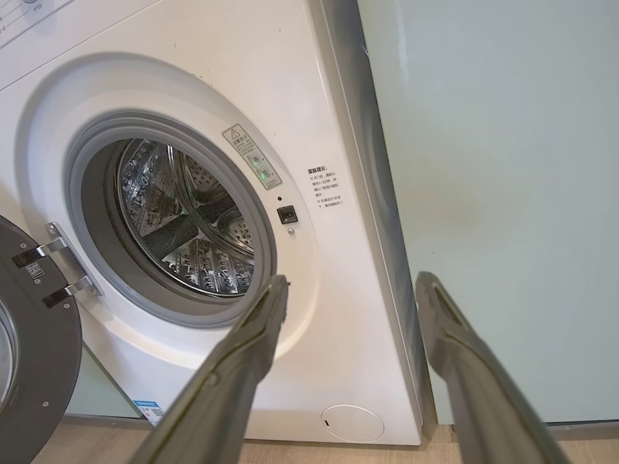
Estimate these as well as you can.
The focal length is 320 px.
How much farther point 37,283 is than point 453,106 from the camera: twenty-three centimetres.
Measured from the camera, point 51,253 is fifty-three centimetres away.
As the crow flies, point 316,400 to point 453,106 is forty-nine centimetres.
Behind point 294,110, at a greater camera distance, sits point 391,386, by fifteen centimetres.
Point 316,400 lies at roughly fifty-four centimetres from the camera.
